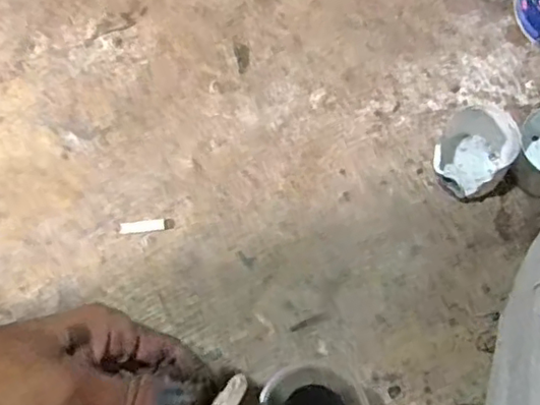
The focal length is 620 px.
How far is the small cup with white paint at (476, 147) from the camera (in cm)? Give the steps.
Opposite edges: (475, 104), (475, 199)
Real size ≈ 8.2 cm
Apparent size = 199 - 104 = 95 px
Distance from the camera = focal length · real size / apparent size = 620 · 8.2 / 95 = 53.5 cm
